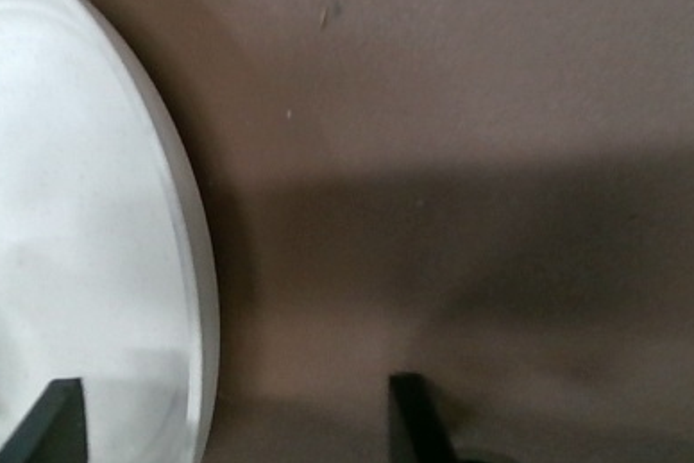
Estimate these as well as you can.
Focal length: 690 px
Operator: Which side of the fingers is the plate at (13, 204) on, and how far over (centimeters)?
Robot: Left 7.8 centimeters.
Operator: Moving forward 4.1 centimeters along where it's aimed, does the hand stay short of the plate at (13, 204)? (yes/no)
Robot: Yes.
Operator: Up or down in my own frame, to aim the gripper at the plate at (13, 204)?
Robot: Up.
